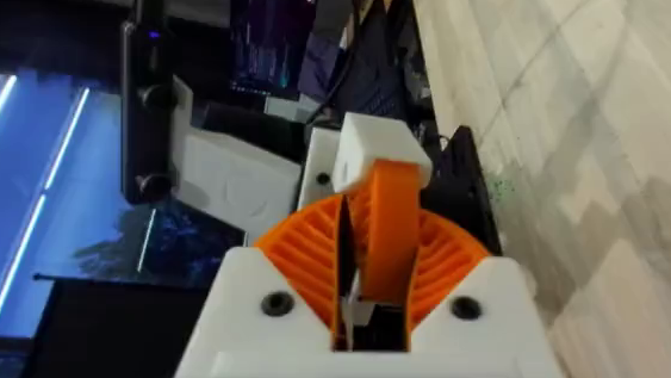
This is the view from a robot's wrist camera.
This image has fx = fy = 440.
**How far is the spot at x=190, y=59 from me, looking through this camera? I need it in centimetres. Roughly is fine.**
Approximately 349 cm

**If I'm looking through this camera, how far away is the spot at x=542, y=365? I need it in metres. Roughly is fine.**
Approximately 0.12 m

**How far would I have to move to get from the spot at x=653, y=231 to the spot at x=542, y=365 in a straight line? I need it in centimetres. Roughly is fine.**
Approximately 18 cm

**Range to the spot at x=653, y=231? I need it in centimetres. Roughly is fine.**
Approximately 24 cm

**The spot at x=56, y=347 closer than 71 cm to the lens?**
No

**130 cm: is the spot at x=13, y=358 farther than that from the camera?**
Yes

